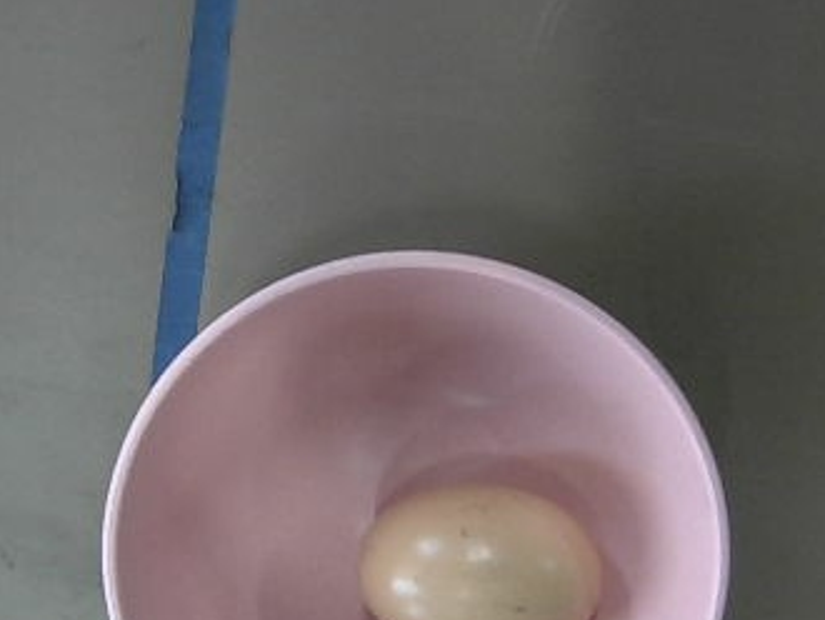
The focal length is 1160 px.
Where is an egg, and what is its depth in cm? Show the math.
Location: (483, 573)
Endpoints: (361, 572), (601, 572)
Apparent size = 601 - 361 = 240 px
Physical size: about 5.8 cm
Distance = focal length * physical size / apparent size = 1160 * 5.8 / 240 = 28.0 cm
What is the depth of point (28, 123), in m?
0.289
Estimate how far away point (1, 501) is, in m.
0.305
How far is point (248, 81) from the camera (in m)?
0.287
